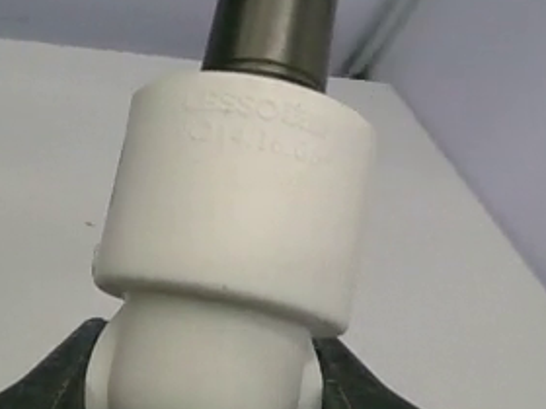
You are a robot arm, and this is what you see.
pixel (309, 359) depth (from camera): 11.5 cm
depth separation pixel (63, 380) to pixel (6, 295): 34.2 cm
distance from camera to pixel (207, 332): 10.3 cm
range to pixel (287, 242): 10.5 cm
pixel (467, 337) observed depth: 63.2 cm
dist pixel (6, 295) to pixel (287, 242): 38.4 cm
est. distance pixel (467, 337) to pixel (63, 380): 56.4 cm
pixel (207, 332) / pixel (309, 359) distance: 1.9 cm
